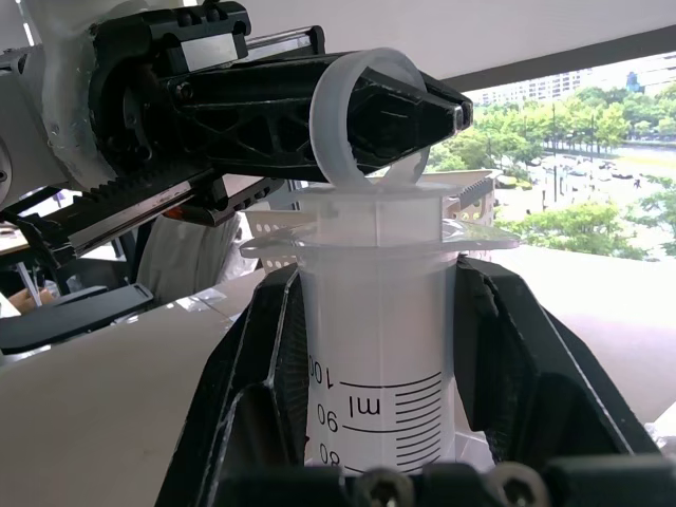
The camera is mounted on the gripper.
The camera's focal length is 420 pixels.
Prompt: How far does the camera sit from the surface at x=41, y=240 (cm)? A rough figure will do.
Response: 9 cm

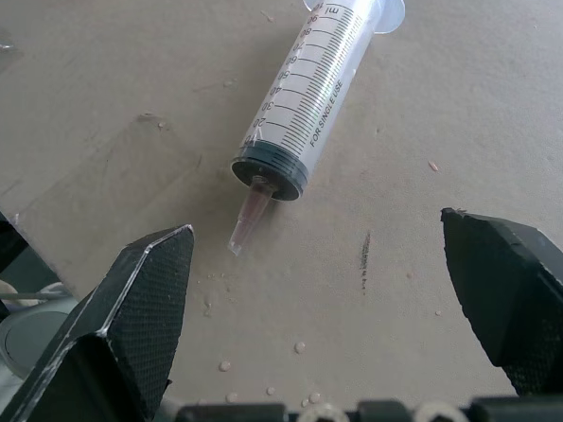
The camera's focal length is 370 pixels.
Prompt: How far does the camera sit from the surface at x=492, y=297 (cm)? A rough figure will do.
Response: 8 cm

